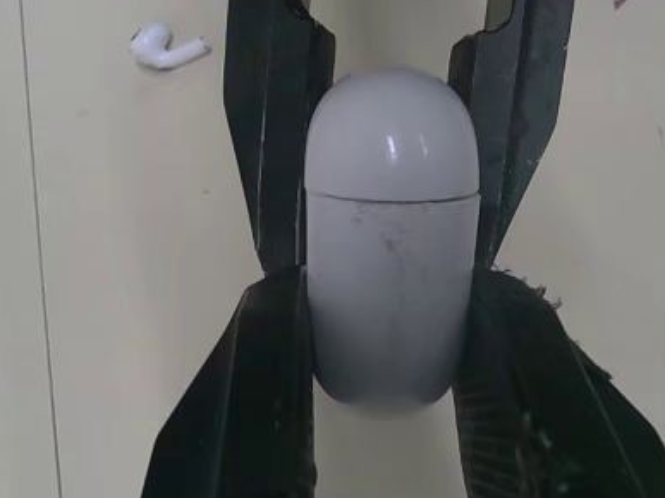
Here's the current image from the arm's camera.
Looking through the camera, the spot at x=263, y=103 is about 4 inches away.
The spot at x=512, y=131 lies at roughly 4 inches from the camera.
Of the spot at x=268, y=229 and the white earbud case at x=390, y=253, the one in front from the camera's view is the white earbud case at x=390, y=253.
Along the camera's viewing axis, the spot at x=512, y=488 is 3 inches out.
